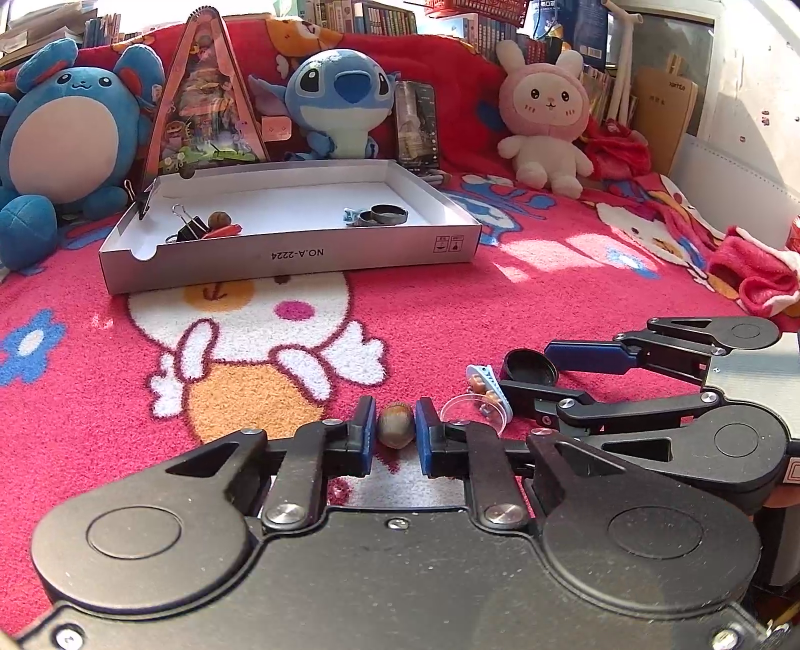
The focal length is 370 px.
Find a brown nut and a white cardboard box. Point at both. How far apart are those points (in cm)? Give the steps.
Brown nut: at (395, 424), depth: about 14.4 cm
White cardboard box: at (280, 255), depth: about 24.9 cm
Difference in the image plane: about 11.7 cm
Depth difference = 24.9 - 14.4 = 10.5 cm
Total distance = sqrt(difference in the image plane^2 + depth difference^2) = sqrt(11.7^2 + 10.5^2) = 15.7 cm
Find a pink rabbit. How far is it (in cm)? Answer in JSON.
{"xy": [545, 115], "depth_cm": 53.1}
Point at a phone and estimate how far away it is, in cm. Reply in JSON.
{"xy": [416, 125], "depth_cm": 54.5}
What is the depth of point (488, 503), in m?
0.06
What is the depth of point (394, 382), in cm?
19.3
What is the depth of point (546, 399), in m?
0.16
